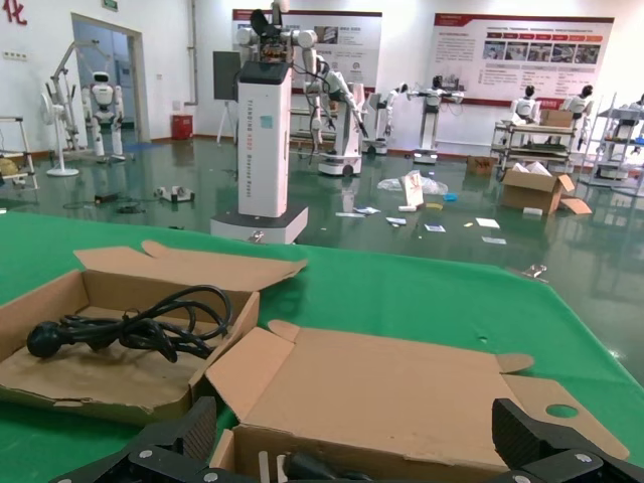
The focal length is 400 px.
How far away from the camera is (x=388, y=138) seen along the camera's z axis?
21.771 feet

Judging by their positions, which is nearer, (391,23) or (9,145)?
(9,145)

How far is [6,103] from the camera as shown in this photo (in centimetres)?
464.9

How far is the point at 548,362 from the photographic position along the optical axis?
0.47 m

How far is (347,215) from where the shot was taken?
386.3 centimetres

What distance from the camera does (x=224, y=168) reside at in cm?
574.5

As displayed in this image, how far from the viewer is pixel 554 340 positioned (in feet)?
1.70

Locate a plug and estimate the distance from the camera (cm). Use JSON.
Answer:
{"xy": [302, 467], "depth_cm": 25.8}

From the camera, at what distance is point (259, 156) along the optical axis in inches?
100.87

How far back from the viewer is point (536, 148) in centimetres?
547.0

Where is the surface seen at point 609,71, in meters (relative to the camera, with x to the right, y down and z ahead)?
(4.255, -2.569, 5.817)

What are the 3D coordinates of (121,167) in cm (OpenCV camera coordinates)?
(-281.4, -106.0, 543.2)

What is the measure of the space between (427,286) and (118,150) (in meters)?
6.28

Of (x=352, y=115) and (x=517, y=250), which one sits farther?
(x=352, y=115)

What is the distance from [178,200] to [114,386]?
3.95 m

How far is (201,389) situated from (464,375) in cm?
26.6

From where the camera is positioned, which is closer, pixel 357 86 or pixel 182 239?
pixel 182 239

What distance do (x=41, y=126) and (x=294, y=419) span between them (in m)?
6.26
